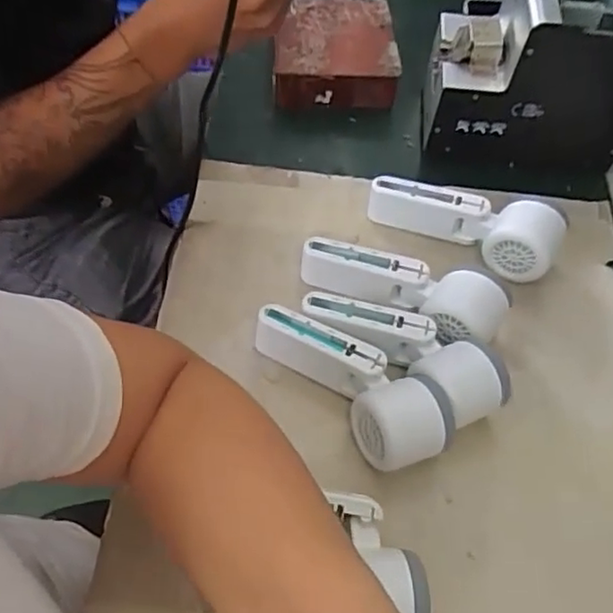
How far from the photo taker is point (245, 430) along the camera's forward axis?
28.9 cm

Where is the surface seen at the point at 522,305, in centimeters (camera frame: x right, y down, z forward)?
(18.7, 0.2, 57.1)

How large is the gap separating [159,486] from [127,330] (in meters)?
0.086

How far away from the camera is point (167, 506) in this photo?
0.291 m

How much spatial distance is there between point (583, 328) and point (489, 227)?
0.116 m

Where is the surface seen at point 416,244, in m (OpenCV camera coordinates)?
(0.101, -0.055, 0.609)

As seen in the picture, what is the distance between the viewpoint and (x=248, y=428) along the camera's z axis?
292mm

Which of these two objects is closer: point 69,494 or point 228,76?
point 69,494

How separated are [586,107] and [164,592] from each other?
1.809 ft

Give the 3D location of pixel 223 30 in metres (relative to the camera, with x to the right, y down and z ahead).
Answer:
(-0.067, -0.215, 0.515)

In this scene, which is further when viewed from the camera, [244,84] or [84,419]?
[244,84]

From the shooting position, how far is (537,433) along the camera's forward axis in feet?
1.575

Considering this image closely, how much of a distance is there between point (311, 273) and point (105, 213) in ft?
1.113

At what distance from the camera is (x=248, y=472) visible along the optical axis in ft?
0.862

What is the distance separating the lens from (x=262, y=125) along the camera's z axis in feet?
2.300

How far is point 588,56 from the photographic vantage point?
0.578 meters

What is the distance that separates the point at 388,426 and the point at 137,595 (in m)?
0.202

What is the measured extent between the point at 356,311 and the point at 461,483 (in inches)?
5.92

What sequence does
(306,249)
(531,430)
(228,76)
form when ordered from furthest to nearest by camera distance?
(228,76) > (306,249) > (531,430)

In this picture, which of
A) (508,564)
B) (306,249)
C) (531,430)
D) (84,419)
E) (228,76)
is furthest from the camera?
(228,76)

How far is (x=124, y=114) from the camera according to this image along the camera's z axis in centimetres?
53.5

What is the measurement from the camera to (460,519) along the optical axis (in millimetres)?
448

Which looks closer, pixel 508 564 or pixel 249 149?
pixel 508 564
